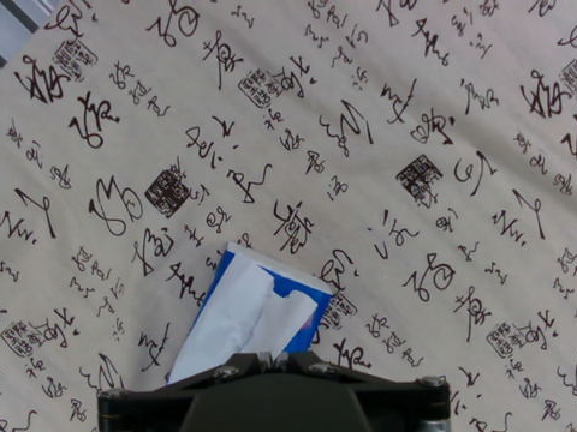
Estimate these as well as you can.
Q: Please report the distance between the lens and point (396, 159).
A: 18.4 inches
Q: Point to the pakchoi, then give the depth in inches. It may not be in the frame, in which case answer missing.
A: missing
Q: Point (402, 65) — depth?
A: 18.1 inches
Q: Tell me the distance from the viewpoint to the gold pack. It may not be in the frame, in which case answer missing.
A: missing
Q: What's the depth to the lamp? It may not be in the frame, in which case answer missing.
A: missing
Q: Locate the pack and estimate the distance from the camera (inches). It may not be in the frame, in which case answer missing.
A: (302, 315), 16.7 inches
